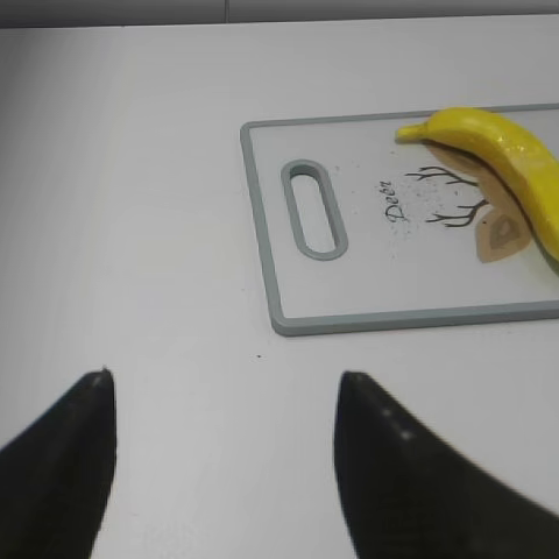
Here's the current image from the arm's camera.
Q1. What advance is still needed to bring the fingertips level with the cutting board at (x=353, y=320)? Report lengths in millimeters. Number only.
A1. 253

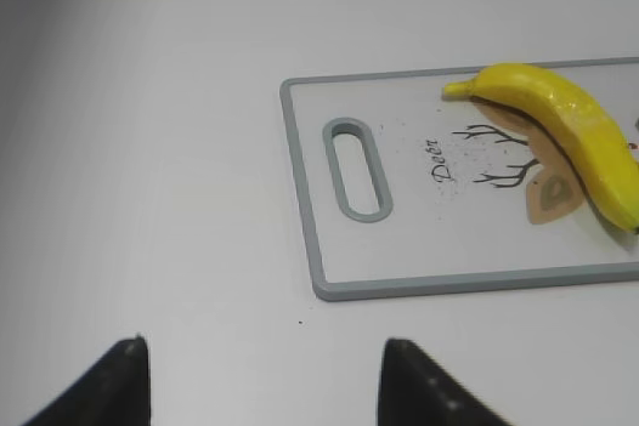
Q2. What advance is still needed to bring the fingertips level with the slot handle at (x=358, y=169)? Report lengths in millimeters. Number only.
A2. 348

